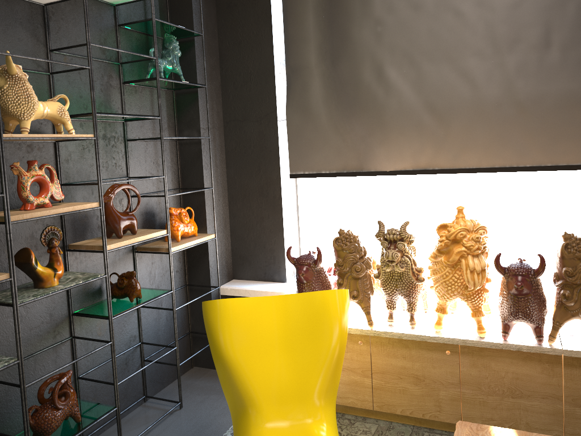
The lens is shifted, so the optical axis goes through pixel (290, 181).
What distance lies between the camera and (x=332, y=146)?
3325 mm

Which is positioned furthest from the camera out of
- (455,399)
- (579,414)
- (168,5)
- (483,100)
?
(168,5)

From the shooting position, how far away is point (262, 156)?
3543 mm

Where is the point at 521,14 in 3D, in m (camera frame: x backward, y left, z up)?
(-2.82, -1.30, 0.94)

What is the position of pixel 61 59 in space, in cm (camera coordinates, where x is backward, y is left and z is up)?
(-257, 117, 62)

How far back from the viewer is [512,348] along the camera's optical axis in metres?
2.37

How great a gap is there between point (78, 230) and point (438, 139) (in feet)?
6.95

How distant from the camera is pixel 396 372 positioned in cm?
264

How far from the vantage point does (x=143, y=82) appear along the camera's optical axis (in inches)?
117

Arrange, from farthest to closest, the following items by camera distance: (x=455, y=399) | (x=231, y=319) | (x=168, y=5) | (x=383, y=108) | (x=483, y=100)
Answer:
(x=168, y=5)
(x=383, y=108)
(x=483, y=100)
(x=455, y=399)
(x=231, y=319)

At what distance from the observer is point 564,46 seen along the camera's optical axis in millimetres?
2745

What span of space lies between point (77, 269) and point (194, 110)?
1296mm

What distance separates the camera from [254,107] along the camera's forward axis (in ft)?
11.6

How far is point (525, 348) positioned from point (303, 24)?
2315 mm

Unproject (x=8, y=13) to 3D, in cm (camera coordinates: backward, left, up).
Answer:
(-231, 130, 77)

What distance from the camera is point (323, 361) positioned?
6.87 ft

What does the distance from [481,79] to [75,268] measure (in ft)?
8.18

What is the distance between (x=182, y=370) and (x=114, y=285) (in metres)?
1.02

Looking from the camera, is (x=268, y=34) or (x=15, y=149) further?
(x=268, y=34)

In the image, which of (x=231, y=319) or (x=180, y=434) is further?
(x=180, y=434)

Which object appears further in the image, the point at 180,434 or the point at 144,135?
the point at 144,135

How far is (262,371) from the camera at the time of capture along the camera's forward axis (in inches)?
82.0

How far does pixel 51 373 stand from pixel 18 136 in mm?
1017
